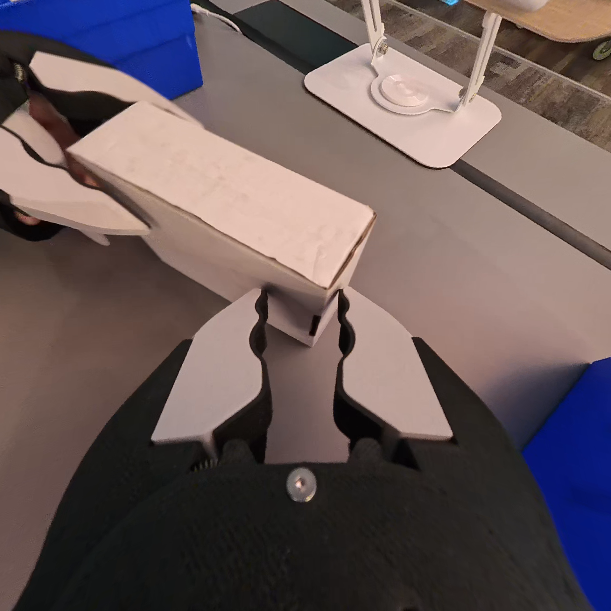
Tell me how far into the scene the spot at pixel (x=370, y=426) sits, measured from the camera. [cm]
That's 6.7 cm.
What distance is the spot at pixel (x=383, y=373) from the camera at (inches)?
Close to 3.1 in.
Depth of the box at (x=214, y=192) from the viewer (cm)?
The depth is 12.4 cm.
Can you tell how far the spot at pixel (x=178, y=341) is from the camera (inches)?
It's 7.9 in away.
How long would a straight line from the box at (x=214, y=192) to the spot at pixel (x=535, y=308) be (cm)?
That's roughly 27.6 cm.
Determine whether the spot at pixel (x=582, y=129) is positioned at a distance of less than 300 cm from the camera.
yes
